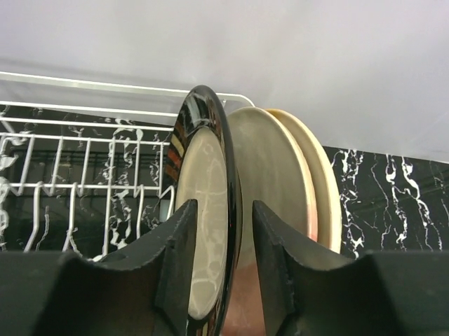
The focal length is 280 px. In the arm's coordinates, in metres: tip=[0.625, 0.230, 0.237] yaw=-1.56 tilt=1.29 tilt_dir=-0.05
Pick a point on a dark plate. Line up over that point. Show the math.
Dark plate: pixel (201, 111)
Spot straight below the gripper: (187, 254)
Offset right in the picture ≈ -0.009 m (measured parallel to the ground, though from here the point appears right of the landing spot)
Offset up in the picture ≈ 0.092 m
Picture right, in the arm's axes = (cos(yaw), sin(yaw)) = (cos(-1.56), sin(-1.56)) = (0.011, -1.000)
Picture up, in the arm's axes = (-sin(yaw), cos(yaw)) = (1.000, 0.011)
Move = offset right · picture right + offset up · picture up = -0.009 · (0.011, -1.000) + 0.092 · (1.000, 0.011) = (0.092, 0.010) m
Target = tip + move = (0.625, 0.230) + (0.092, 0.010) = (0.717, 0.240) m
Distance to move = √(0.092² + 0.010²) = 0.093 m
Already lined up (within 0.02 m)? 0.093 ≥ 0.02, so no
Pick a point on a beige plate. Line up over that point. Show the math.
Beige plate: pixel (326, 194)
Spot straight below the gripper: (187, 254)
Offset right in the picture ≈ 0.069 m
Offset up in the picture ≈ 0.014 m
Picture right, in the arm's axes = (cos(yaw), sin(yaw)) = (cos(-1.56), sin(-1.56)) = (0.011, -1.000)
Picture up, in the arm's axes = (-sin(yaw), cos(yaw)) = (1.000, 0.011)
Move = offset right · picture right + offset up · picture up = 0.069 · (0.011, -1.000) + 0.014 · (1.000, 0.011) = (0.015, -0.069) m
Target = tip + move = (0.625, 0.230) + (0.015, -0.069) = (0.640, 0.161) m
Distance to move = √(0.015² + (-0.069)²) = 0.071 m
Already lined up (within 0.02 m)? 0.071 ≥ 0.02, so no
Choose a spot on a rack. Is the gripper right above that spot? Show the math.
Rack: pixel (11, 136)
Spot straight below the gripper: (187, 254)
Offset right in the picture ≈ -0.227 m
Offset up in the picture ≈ 0.133 m
Picture right, in the arm's axes = (cos(yaw), sin(yaw)) = (cos(-1.56), sin(-1.56)) = (0.011, -1.000)
Picture up, in the arm's axes = (-sin(yaw), cos(yaw)) = (1.000, 0.011)
Move = offset right · picture right + offset up · picture up = -0.227 · (0.011, -1.000) + 0.133 · (1.000, 0.011) = (0.131, 0.228) m
Target = tip + move = (0.625, 0.230) + (0.131, 0.228) = (0.756, 0.458) m
Distance to move = √(0.131² + 0.228²) = 0.263 m
Lined up (within 0.02 m)? 0.263 ≥ 0.02, so no
